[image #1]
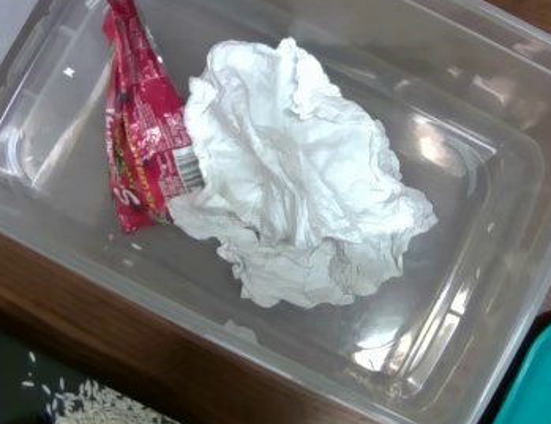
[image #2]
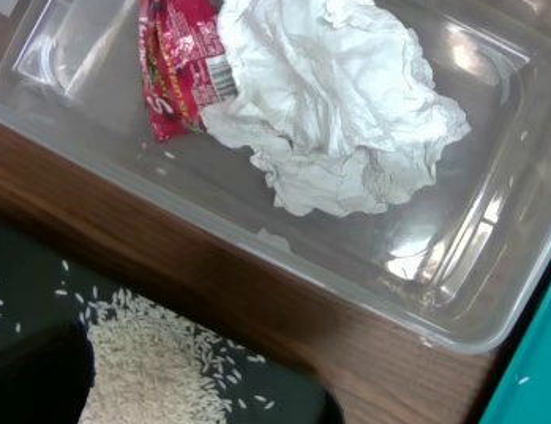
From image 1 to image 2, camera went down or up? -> Down.
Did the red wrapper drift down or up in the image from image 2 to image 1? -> Down.
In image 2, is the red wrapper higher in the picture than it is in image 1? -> Yes.
